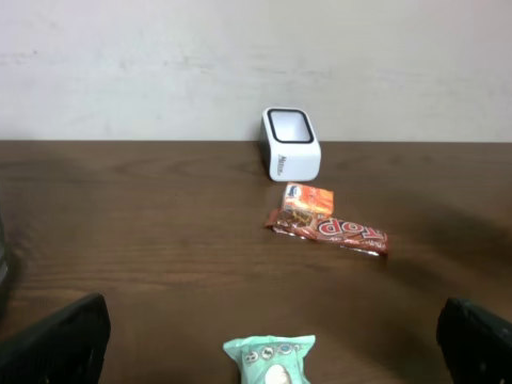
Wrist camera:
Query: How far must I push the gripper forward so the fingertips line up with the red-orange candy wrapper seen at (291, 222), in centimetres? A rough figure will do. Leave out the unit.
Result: 35
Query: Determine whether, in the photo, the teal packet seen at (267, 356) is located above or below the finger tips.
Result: below
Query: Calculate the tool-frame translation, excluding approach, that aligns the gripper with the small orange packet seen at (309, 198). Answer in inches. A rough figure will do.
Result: right by 2, down by 7
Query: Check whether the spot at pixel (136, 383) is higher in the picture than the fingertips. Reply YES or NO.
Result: NO
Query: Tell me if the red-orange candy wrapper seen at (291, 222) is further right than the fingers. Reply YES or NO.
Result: YES
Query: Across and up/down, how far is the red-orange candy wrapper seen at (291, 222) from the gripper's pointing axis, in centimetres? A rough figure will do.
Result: right by 3, down by 18
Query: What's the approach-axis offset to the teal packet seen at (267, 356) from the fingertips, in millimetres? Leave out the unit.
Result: 137
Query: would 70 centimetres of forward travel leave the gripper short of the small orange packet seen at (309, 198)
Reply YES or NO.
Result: NO
